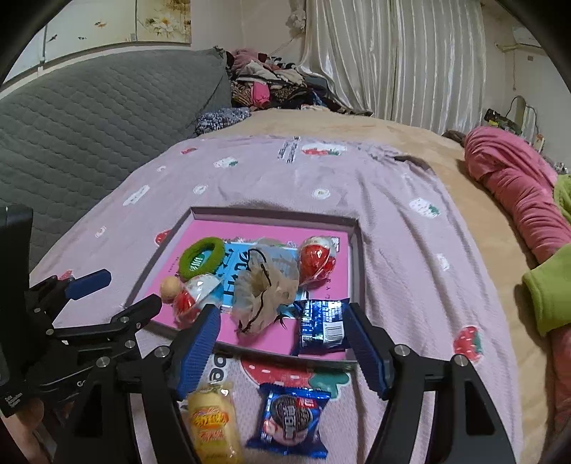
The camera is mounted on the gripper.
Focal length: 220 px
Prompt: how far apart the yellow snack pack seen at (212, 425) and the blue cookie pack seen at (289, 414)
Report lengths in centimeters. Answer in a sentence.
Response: In the real scene, the yellow snack pack seen at (212, 425) and the blue cookie pack seen at (289, 414) are separated by 7.1 centimeters, point to point.

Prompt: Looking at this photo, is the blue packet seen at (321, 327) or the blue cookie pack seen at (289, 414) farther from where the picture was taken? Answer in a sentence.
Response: Out of the blue packet seen at (321, 327) and the blue cookie pack seen at (289, 414), the one further from the camera is the blue packet.

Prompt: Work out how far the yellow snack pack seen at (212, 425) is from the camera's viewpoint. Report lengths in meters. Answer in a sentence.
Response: The camera sees the yellow snack pack seen at (212, 425) at a depth of 0.141 meters.

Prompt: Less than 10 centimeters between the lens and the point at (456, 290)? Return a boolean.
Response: false

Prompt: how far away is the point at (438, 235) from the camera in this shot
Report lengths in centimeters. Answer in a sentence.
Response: From the lens, the point at (438, 235) is about 33.3 centimeters away.

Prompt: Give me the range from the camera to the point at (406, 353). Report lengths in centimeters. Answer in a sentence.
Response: Along the camera's viewing axis, the point at (406, 353) is 7.1 centimeters out.

